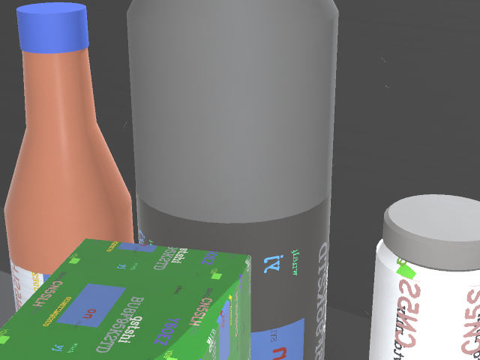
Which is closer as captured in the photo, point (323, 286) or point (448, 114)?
point (323, 286)

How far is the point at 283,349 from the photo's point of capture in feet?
1.151

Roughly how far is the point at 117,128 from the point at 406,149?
0.357 meters

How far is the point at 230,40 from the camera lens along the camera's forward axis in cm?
29.6

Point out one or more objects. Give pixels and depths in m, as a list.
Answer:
- bottle (59, 153): 0.357 m

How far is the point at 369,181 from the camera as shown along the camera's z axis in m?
0.781

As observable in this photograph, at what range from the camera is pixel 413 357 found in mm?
374

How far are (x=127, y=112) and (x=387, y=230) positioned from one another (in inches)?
23.36

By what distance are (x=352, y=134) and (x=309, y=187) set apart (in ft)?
1.486

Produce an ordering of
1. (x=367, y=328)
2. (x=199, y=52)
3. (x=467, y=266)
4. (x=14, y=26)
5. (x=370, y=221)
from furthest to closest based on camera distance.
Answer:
(x=14, y=26)
(x=370, y=221)
(x=367, y=328)
(x=467, y=266)
(x=199, y=52)

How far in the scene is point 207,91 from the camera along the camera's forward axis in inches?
11.96

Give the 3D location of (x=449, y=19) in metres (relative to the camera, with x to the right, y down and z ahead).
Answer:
(0.180, -0.138, 0.688)

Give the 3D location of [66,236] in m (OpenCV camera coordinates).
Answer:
(-0.078, 0.025, 0.360)

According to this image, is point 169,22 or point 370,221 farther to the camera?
point 370,221

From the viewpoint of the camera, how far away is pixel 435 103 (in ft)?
2.359

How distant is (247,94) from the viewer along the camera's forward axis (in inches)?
11.95

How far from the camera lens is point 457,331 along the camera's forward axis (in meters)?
0.363

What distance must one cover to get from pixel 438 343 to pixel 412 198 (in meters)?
0.072
